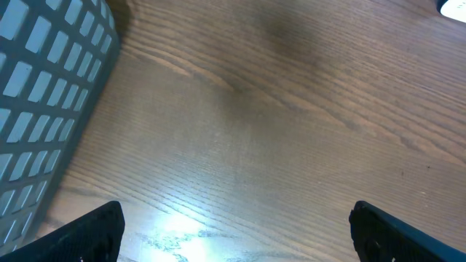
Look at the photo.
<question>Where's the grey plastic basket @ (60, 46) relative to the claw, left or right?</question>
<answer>Left</answer>
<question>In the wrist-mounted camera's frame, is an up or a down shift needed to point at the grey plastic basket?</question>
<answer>Up</answer>
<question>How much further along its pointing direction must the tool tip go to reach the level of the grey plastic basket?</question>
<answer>Roughly 14.0 cm</answer>
